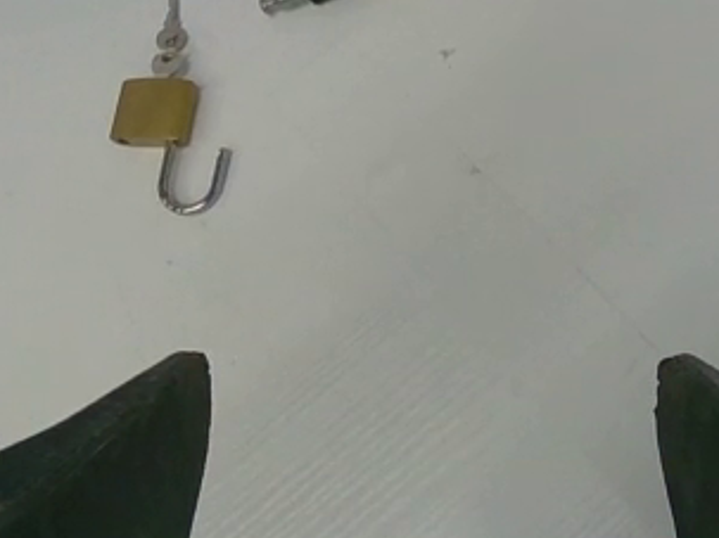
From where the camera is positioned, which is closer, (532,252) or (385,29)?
(532,252)

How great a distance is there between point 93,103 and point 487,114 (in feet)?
0.649

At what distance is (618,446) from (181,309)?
0.195 meters

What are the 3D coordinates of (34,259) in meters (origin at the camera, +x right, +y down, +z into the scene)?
(-0.151, -0.005, 0.447)

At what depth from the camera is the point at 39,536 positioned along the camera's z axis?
9.0cm

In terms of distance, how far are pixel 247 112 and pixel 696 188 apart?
20.6 centimetres

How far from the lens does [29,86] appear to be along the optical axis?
0.484 metres

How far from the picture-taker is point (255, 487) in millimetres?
379

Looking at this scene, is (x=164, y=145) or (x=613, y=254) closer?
(x=613, y=254)

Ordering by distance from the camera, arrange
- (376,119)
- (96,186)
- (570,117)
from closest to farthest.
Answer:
(570,117) < (376,119) < (96,186)

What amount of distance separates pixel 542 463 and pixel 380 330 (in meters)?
0.085

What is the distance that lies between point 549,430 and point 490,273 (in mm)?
69

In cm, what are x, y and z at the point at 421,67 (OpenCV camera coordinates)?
(2.8, -9.2, 42.2)

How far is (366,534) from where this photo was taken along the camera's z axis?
14.14 inches

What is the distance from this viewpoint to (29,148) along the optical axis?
47.1 centimetres

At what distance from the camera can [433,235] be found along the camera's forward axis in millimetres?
392

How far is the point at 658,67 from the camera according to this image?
0.388 m

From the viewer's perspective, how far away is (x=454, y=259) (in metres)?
0.386

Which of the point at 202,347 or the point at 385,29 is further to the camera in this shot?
the point at 385,29

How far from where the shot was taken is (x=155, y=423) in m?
0.123

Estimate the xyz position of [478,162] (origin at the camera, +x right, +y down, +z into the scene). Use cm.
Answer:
(5.1, -4.6, 39.7)

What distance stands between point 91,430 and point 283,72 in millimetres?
349

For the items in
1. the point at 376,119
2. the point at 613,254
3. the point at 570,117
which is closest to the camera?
the point at 613,254
